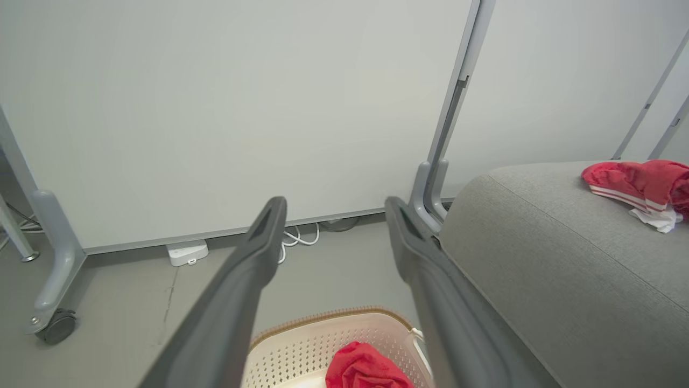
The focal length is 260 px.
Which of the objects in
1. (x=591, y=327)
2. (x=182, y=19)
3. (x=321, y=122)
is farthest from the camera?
(x=321, y=122)

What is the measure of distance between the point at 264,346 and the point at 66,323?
45.2 centimetres

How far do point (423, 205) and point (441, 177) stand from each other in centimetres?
11.4

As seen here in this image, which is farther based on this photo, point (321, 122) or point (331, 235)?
point (331, 235)

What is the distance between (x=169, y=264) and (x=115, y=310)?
5.92 inches

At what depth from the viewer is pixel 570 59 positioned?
817mm

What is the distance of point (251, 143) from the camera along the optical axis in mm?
610

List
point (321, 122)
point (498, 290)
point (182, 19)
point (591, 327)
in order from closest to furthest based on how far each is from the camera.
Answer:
point (591, 327) → point (182, 19) → point (498, 290) → point (321, 122)

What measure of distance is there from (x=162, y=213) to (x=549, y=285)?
80.5 cm

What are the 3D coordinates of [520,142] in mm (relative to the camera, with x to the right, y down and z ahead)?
(644, -164, 948)

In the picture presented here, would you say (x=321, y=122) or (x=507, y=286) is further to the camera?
(x=321, y=122)

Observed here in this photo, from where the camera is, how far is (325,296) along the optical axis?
0.65 m

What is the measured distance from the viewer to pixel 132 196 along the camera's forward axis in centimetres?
57.6

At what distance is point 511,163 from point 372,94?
2.206ft

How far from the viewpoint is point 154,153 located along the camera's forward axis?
0.55 meters

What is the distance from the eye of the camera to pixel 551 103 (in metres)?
0.89

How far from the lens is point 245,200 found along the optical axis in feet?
2.24

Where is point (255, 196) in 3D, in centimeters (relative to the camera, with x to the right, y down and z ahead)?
(-23.4, 2.4, 68.5)

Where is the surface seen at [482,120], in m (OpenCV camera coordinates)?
(0.440, -0.213, 0.832)

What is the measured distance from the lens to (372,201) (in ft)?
2.76

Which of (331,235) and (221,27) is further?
(331,235)

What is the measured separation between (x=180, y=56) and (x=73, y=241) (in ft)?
1.62

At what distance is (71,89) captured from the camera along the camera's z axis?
0.44 metres
